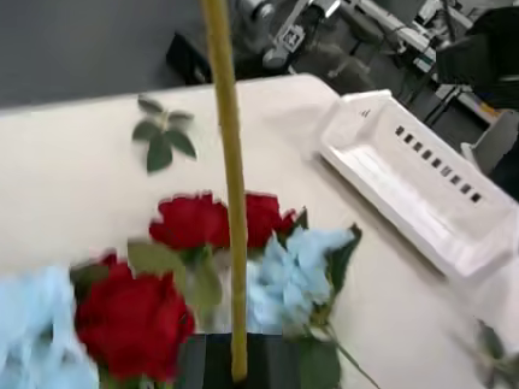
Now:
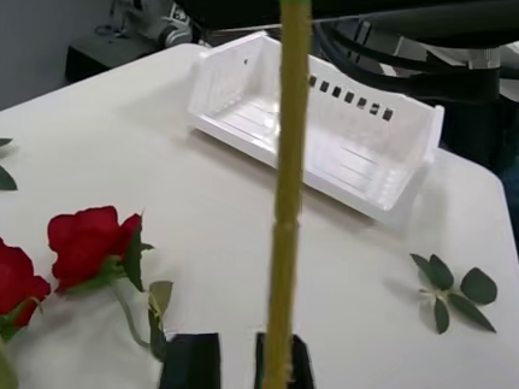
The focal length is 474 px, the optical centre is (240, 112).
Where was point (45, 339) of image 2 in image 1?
[220, 276]
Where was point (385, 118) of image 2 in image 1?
[473, 200]
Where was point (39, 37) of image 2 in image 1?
[149, 14]
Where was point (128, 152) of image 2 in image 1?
[269, 156]
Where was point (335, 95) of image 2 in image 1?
[434, 165]
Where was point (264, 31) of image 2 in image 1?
[389, 90]
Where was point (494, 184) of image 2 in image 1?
out of view
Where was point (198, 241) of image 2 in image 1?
hidden
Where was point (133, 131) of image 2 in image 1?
[272, 140]
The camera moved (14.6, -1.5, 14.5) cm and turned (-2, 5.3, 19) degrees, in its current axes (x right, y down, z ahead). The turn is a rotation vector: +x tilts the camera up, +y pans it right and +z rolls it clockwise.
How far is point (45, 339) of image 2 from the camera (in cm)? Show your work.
In image 1: (220, 276)
Lens distortion: small
With the camera's turn undone = (220, 276) rotated by (2, -5.3, -19) degrees = (229, 263)
Shift in x = 229 - 45 = 184 px
Pixels from centre = 229 - 240 = -11 px
Depth = (focal length * move right - pixels from centre * move ahead) / shift = (474 * 14.6 - (-11) * 14.5) / 184 = (6920.4 - (-159.5)) / 184 = 7079.9 / 184 = 38.5 cm
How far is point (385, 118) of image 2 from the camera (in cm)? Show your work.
In image 1: (473, 200)
Lens distortion: small
With the camera's turn undone = (473, 200) rotated by (2, -5.3, -19) degrees = (433, 110)
Shift in x = 433 - 385 = 48 px
Pixels from centre = 433 - 240 = 193 px
Depth = (focal length * move right - pixels from centre * move ahead) / shift = (474 * 14.6 - 193 * 14.5) / 48 = (6920.4 - 2798.5) / 48 = 4121.9 / 48 = 85.9 cm
